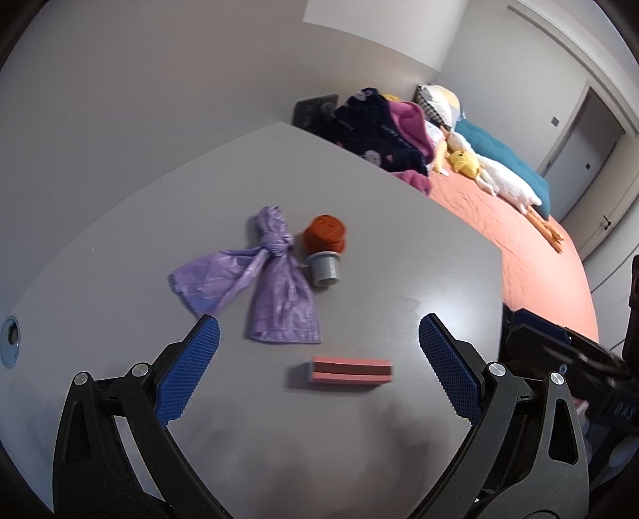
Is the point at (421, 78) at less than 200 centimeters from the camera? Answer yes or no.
Yes.
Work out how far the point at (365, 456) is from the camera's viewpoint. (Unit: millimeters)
About 147 millimeters.
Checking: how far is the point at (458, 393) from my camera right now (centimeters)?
About 6.9 centimeters.
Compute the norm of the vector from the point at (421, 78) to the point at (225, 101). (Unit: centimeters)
About 161.1 centimeters.
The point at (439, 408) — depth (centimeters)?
About 18.2 centimeters.
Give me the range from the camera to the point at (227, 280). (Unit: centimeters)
About 20.8 centimeters.
